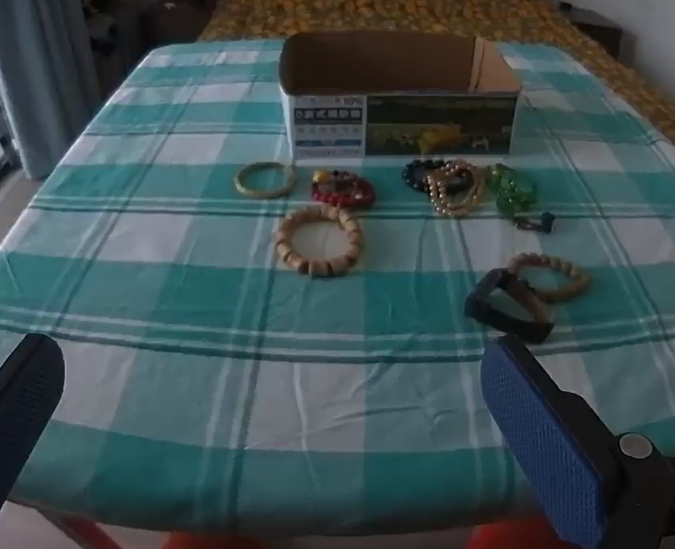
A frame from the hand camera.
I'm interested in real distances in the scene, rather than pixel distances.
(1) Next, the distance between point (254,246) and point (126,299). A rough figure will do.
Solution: 129mm.
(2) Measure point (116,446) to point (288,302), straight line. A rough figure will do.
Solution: 179mm.
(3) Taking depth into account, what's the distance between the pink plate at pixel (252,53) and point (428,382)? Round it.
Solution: Can't see any pink plate.
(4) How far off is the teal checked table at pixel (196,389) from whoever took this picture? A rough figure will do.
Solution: 338mm.
